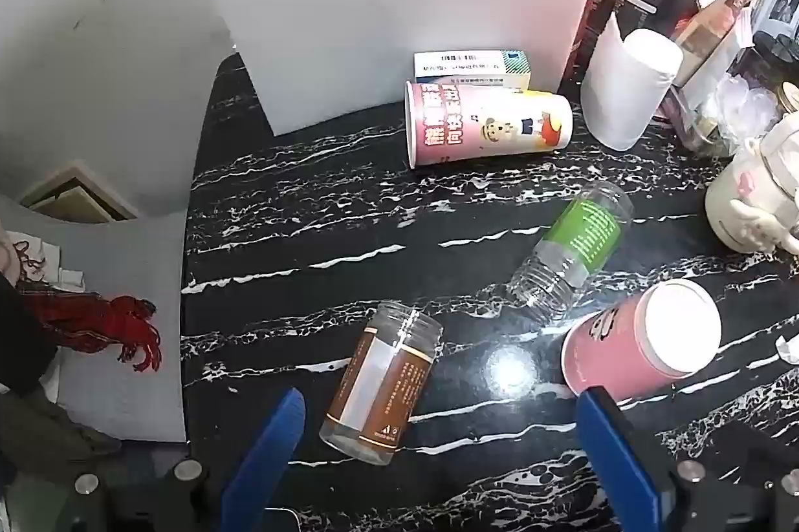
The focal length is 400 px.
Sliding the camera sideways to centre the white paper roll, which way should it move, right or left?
right
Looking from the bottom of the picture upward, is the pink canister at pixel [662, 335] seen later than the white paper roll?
no
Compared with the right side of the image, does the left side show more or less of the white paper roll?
less
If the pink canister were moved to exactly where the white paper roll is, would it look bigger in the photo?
no
